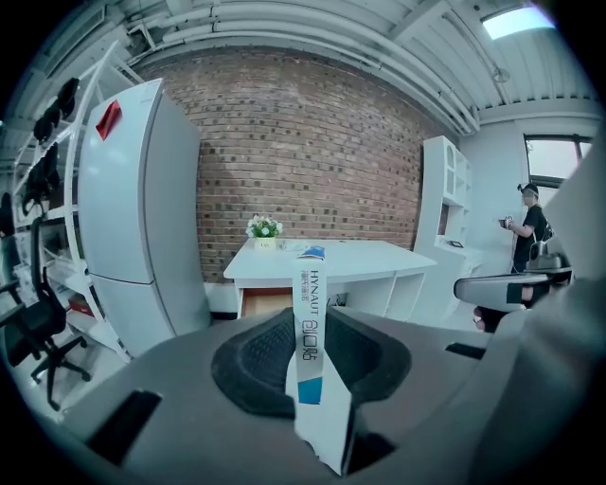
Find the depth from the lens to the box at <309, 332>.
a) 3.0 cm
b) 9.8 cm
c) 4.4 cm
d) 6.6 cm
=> b) 9.8 cm
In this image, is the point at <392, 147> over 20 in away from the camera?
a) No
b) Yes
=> b) Yes
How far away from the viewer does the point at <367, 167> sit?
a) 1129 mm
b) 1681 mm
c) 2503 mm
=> a) 1129 mm
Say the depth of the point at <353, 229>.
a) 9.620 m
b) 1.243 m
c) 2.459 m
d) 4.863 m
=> b) 1.243 m
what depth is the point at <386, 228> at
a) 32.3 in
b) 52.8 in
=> b) 52.8 in
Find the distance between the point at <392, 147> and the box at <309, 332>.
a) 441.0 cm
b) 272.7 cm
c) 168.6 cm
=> c) 168.6 cm
